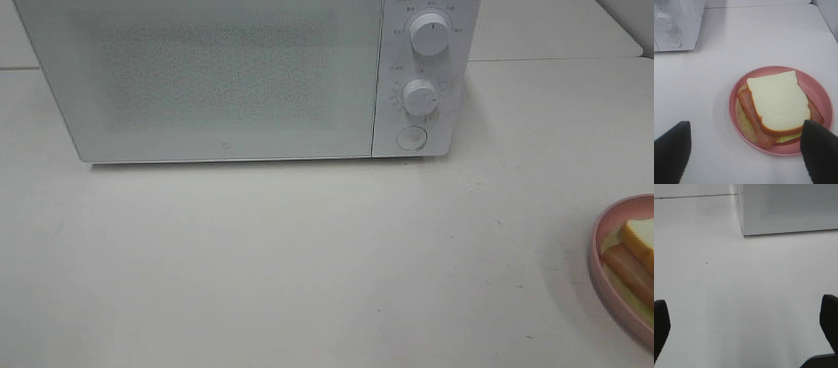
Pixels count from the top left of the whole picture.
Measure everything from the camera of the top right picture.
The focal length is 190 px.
Query: What is the separation between the fingertips and the sandwich located at (778,102)? Reply in plain English.
Result: My estimate: 24.8 cm.
Query: Project the fingertip-to-round pink plate located at (820,91) vector onto the approach axis: how long is it? Reply in plain English.
Result: About 27.1 cm, forward only.
Query: How far is the round pink plate located at (820,91) laterally from where the fingertips are? Reply in plain English.
Result: Around 16.3 cm to the right.
